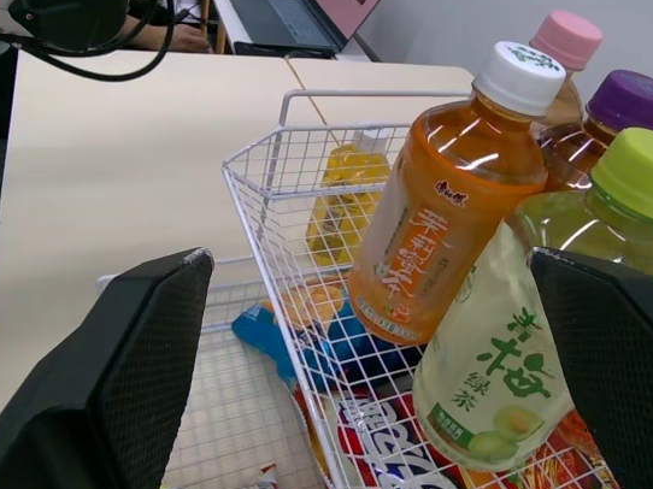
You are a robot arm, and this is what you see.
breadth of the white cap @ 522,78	3 cm
